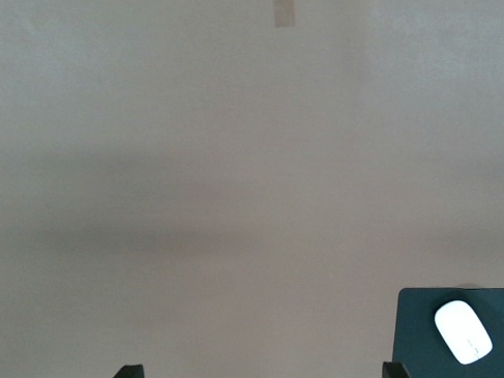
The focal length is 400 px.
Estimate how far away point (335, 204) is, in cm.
53.9
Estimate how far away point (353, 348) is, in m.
0.609
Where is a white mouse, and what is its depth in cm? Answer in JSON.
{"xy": [461, 328], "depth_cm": 57.8}
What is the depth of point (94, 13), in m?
0.460
